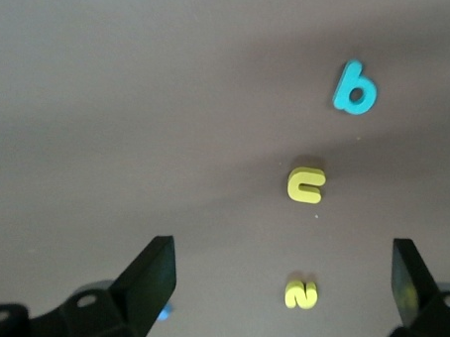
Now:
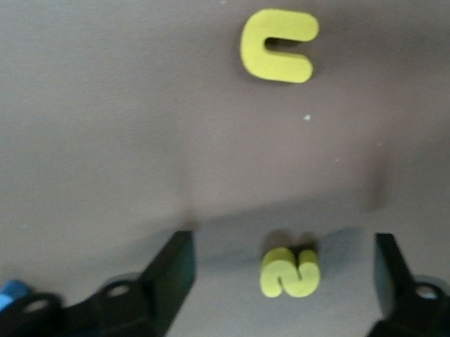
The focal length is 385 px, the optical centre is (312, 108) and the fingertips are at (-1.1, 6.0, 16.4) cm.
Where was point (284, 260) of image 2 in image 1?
[298, 287]
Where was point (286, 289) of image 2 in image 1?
[299, 303]
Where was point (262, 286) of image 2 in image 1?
[285, 302]
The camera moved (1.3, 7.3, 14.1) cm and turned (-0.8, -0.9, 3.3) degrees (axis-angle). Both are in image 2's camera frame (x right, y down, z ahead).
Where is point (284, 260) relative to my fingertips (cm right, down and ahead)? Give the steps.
Match in image 1: (298, 287)
Lens distortion: small
Corrected for the turn = (298, 287) rotated by (0.8, 0.9, -3.3) degrees = (314, 281)
Disparity in x = 314 - 284 = 30 px
Pixels from centre = 314 - 312 = 2 px
Depth = (focal length · move right - pixels from centre · move ahead) / disparity = (385 · 1.3 - 2 · 14.1) / 30 = (500.5 - 28.2) / 30 = 472.3 / 30 = 15.7 cm
Right of the camera = (x - centre x) · depth / focal length = (284 - 312) · 15.7 / 385 = -1.1 cm
Down from the camera = (y - centre y) · depth / focal length = (260 - 108) · 15.7 / 385 = 6.2 cm
Offset = (right, down, depth) - fingertips = (-1.1, 6.2, 15.7) - (-1.1, 6.0, 16.4) = (0.0, 0.2, -0.7) cm
Would closing now pinch that exact spot? yes
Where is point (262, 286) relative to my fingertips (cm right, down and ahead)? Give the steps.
Match in image 1: (285, 302)
Lens distortion: small
Corrected for the turn = (285, 302) rotated by (0.8, 0.9, -3.3) degrees = (302, 296)
Disparity in x = 302 - 262 = 40 px
Pixels from centre = 302 - 312 = -10 px
Depth = (focal length · move right - pixels from centre · move ahead) / disparity = (385 · 1.3 - (-10) · 14.1) / 40 = (500.5 - (-141)) / 40 = 641.5 / 40 = 16.0 cm
Right of the camera = (x - centre x) · depth / focal length = (262 - 312) · 16.0 / 385 = -2.1 cm
Down from the camera = (y - centre y) · depth / focal length = (286 - 108) · 16.0 / 385 = 7.4 cm
Offset = (right, down, depth) - fingertips = (-2.1, 7.4, 16.0) - (-1.1, 6.0, 16.4) = (-1.0, 1.4, -0.4) cm
Would closing now pinch that exact spot? maybe
